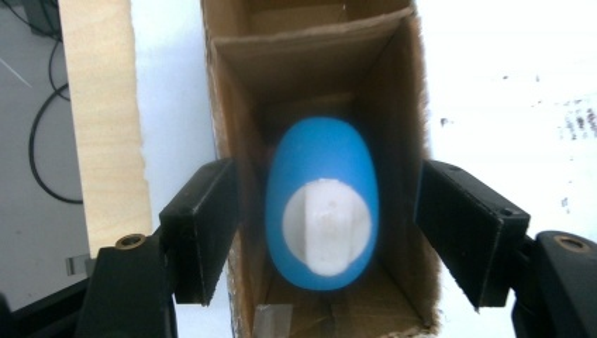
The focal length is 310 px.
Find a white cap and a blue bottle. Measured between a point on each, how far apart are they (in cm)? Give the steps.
White cap: pixel (325, 221), depth ≈ 11.2 cm
Blue bottle: pixel (321, 203), depth ≈ 11.3 cm
Offset in the image plane ≈ 0.7 cm
Depth offset = 11.3 - 11.2 = 0.1 cm
Total distance = √(offset in the image plane² + depth offset²) = √(0.7² + 0.1²) = 0.7 cm
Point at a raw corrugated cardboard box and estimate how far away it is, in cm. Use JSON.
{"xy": [310, 58], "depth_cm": 17.0}
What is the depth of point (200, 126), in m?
0.304
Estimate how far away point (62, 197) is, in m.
0.909
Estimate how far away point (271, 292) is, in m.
0.178
